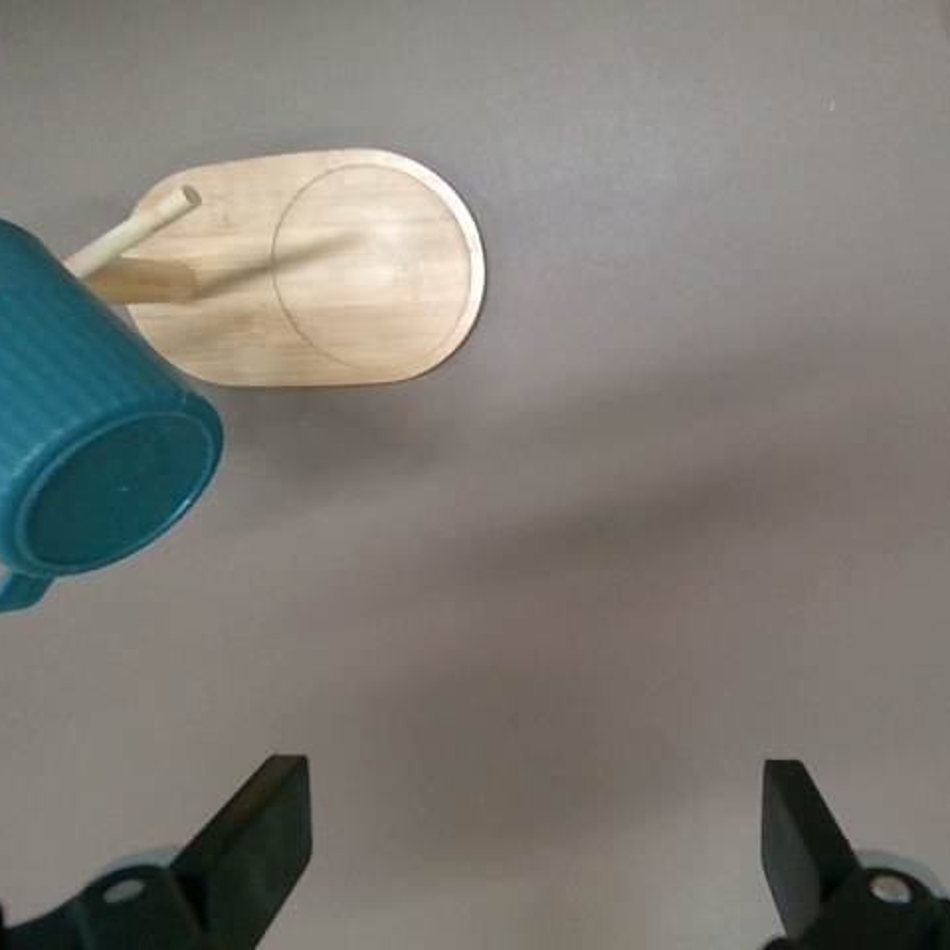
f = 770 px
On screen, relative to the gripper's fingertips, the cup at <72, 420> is higher.
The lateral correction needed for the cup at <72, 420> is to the left.
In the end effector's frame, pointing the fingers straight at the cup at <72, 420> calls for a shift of 0.142 m to the left and 0.075 m up.
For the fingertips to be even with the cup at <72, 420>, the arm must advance 0.067 m.
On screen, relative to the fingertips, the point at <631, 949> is lower.
